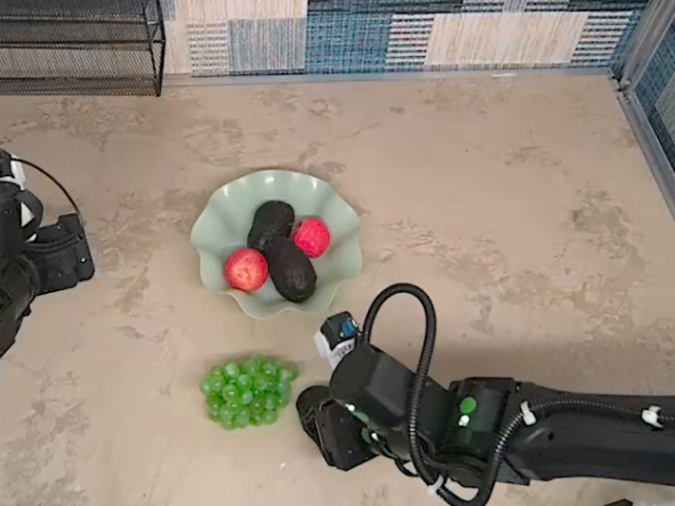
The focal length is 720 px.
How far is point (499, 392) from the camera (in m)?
0.606
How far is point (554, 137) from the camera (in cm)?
114.8
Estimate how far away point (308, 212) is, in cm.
102.4
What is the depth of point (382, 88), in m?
1.237
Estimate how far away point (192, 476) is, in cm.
83.5
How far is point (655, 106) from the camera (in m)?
1.210
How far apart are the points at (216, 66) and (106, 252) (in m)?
0.396
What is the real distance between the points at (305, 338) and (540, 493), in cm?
31.9
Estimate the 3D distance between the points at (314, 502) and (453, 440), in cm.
28.8
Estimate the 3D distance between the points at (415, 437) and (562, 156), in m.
0.637
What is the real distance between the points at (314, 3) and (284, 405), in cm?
62.2
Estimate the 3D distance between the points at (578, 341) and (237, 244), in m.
0.464
